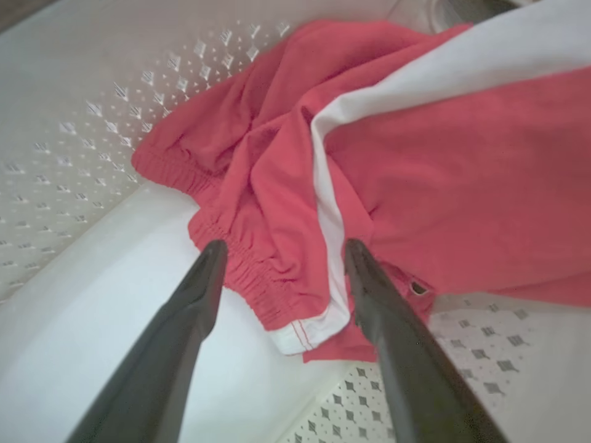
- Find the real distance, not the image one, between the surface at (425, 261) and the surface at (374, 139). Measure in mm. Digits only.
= 60
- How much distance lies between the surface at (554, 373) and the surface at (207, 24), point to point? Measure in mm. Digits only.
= 206
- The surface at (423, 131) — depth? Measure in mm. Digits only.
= 114
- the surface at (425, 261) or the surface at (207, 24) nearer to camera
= surface at (207, 24)
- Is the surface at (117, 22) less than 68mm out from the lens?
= no
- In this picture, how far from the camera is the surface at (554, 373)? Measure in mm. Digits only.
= 126
